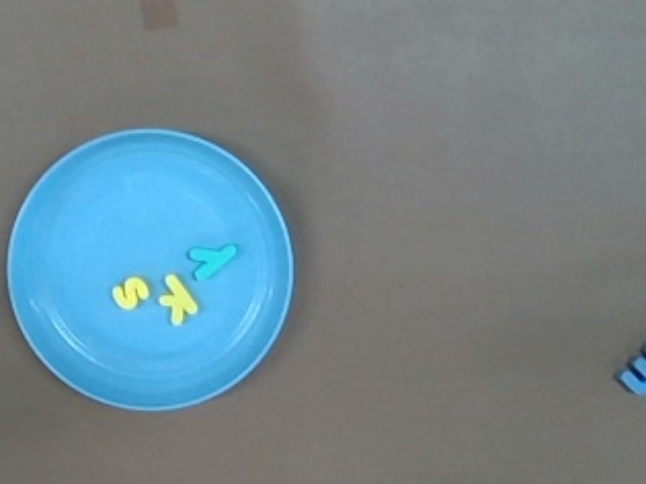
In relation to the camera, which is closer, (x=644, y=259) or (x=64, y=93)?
(x=64, y=93)

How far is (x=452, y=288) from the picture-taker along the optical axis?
0.598m

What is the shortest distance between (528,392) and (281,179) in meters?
0.241

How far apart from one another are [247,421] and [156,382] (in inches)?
2.95

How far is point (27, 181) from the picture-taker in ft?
1.774

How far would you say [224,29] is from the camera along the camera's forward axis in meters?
0.547

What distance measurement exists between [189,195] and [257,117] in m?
0.073

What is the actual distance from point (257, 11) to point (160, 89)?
0.284ft

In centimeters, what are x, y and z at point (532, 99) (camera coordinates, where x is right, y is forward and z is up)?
(14.5, 58.8, 10.2)

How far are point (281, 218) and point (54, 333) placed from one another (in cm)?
18.1

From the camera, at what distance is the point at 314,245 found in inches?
22.80

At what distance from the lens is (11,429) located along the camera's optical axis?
0.564 meters

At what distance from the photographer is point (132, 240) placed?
1.814ft

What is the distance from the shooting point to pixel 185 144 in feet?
1.767

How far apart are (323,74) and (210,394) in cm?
23.8

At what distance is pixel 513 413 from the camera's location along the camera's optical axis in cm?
61.9

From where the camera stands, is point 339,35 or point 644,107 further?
point 644,107

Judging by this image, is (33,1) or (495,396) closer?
(33,1)

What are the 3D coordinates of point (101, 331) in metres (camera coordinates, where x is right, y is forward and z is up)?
(-0.159, 0.558, -0.064)

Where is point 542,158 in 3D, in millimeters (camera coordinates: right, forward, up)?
(154, 595, 60)

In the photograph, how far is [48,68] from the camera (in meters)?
0.532
